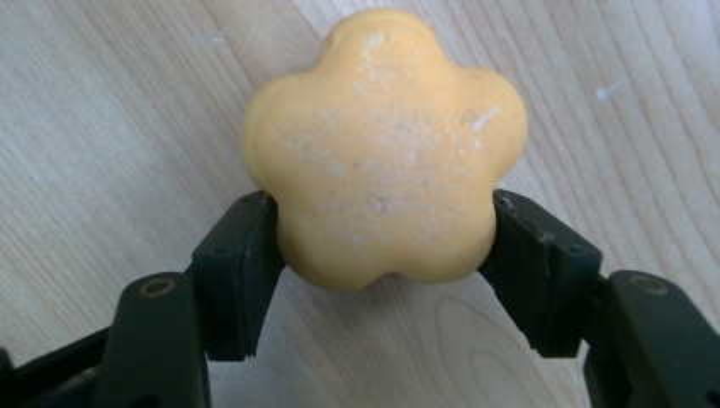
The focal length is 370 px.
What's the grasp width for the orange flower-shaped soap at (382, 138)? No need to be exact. 6 cm or so.
